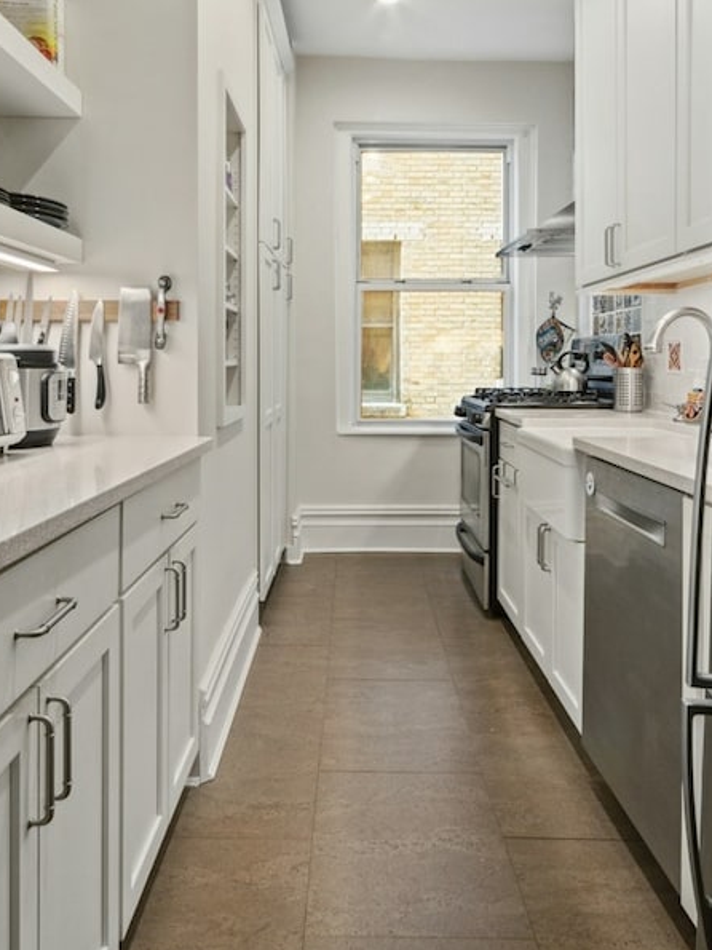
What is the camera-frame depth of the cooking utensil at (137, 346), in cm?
212.7
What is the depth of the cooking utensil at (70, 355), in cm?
207.0
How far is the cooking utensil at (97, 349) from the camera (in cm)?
215.4
